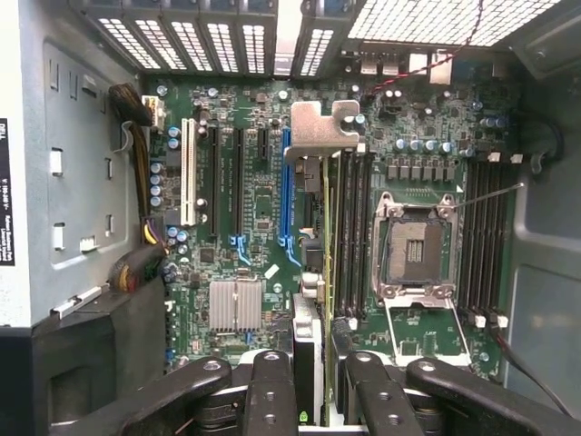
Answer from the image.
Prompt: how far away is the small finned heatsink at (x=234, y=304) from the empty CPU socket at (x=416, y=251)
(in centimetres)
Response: Around 16.6 centimetres, point to point.

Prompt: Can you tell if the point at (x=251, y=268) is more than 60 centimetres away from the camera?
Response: No.

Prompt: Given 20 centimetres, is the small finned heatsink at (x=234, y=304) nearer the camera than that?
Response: No.

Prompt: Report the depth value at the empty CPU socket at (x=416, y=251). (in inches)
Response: Maybe 12.5 inches.

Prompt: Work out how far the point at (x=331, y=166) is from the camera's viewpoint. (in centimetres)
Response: Estimated at 30.1 centimetres.

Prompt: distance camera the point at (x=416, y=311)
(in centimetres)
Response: 32.4 centimetres from the camera.

